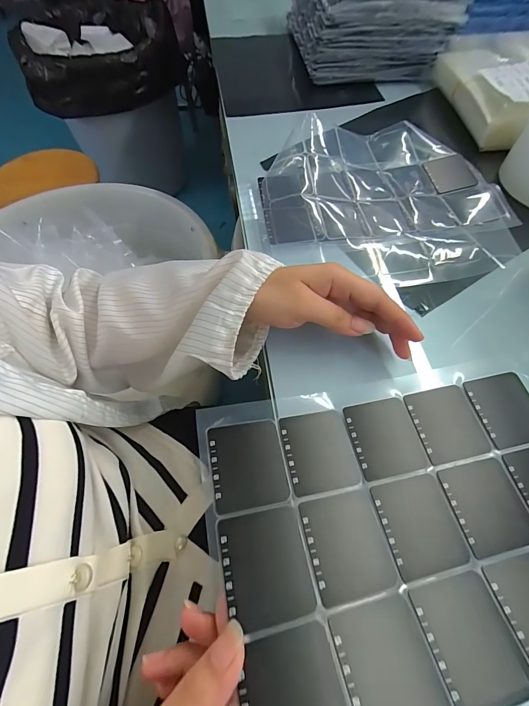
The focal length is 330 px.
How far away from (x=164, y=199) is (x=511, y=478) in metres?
0.71

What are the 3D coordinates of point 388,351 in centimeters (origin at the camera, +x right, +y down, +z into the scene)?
(11.1, -0.3, 29.1)

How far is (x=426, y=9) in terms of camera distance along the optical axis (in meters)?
0.42

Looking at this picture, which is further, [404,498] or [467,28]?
[467,28]

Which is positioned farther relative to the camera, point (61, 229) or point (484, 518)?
point (61, 229)

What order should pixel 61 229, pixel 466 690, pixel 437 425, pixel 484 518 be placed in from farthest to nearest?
pixel 61 229, pixel 437 425, pixel 484 518, pixel 466 690

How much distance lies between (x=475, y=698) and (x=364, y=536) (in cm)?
8.5

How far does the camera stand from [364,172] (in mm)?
392

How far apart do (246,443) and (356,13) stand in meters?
0.55

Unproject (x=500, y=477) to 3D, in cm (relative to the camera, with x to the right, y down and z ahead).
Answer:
(17.2, 8.9, 23.9)

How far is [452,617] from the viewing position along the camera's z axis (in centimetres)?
19.6

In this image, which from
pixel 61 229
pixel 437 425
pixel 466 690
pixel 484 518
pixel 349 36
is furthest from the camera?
pixel 61 229

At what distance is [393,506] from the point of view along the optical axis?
229mm

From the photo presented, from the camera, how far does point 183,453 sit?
0.37 metres

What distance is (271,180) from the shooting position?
0.40 metres

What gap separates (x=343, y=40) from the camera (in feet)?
1.44

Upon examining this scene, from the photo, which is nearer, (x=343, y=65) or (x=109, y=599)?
(x=109, y=599)

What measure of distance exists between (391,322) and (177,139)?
1.44 metres

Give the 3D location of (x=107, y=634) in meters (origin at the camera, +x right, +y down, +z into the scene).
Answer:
(-0.102, 0.183, 0.228)

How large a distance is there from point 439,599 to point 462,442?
10.4 centimetres

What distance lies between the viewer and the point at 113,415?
32.0cm

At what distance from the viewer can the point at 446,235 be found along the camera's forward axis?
34.0 cm

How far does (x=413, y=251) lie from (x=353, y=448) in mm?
211
